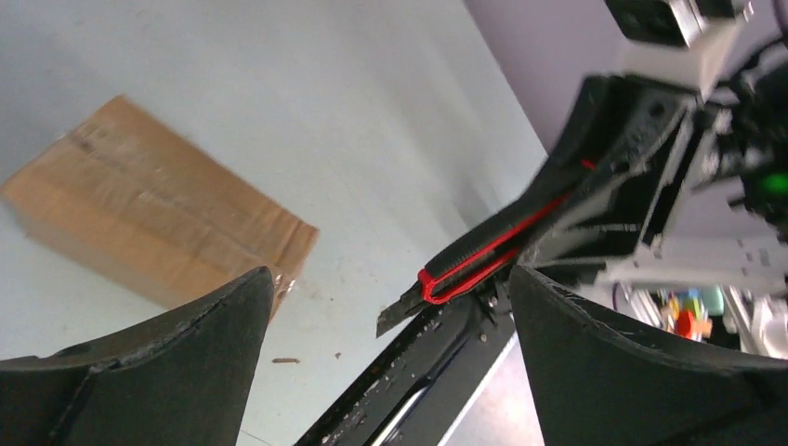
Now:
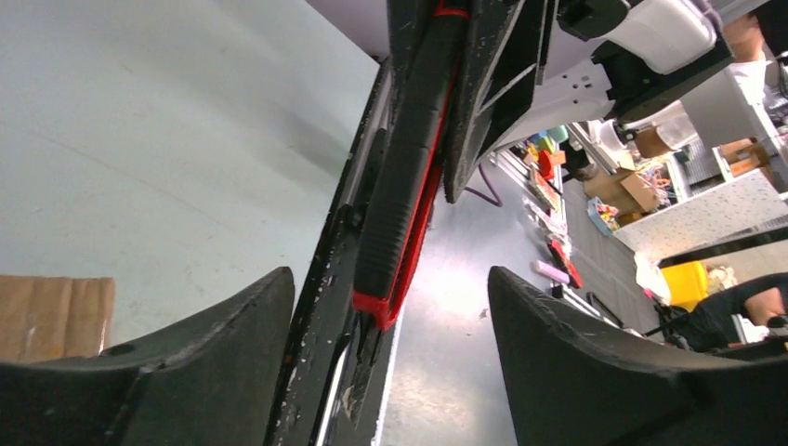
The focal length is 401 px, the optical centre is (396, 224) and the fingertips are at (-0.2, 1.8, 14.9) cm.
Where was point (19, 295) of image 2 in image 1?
[272, 214]
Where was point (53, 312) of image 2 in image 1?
[283, 233]
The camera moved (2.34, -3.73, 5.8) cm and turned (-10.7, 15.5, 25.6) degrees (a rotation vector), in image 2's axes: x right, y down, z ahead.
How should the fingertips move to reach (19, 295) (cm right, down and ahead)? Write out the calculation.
In image 1: (272, 214)
Lens distortion: small
Corrected for the turn = (272, 214) rotated by (10.7, -15.5, -25.6) degrees = (132, 223)
Shift in x = 132 - 19 = 113 px
Pixels from centre = 132 - 396 = -264 px
Depth = (focal length * move right - pixels from centre * move ahead) / shift = (401 * 2.34 - (-264) * 5.8) / 113 = (938.34 - (-1531.2)) / 113 = 2469.54 / 113 = 21.9 cm
Right of the camera: about -20.8 cm
Down from the camera: about 4.0 cm
From the fingertips = (right, down, depth) - fingertips = (-20.8, 4.0, 21.9) - (-0.2, 1.8, 14.9) = (-20.6, 2.2, 7.0) cm
Between the fingers? no
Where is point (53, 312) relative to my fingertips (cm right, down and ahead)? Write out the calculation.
In image 1: (283, 233)
Lens distortion: small
Corrected for the turn = (283, 233) rotated by (10.7, -15.5, -25.6) degrees = (156, 237)
Shift in x = 156 - 53 = 103 px
Pixels from centre = 156 - 396 = -240 px
Depth = (focal length * move right - pixels from centre * move ahead) / shift = (401 * 2.34 - (-240) * 5.8) / 103 = (938.34 - (-1392)) / 103 = 2330.34 / 103 = 22.6 cm
Right of the camera: about -19.6 cm
Down from the camera: about 5.1 cm
From the fingertips = (right, down, depth) - fingertips = (-19.6, 5.1, 22.6) - (-0.2, 1.8, 14.9) = (-19.4, 3.3, 7.7) cm
Between the fingers? no
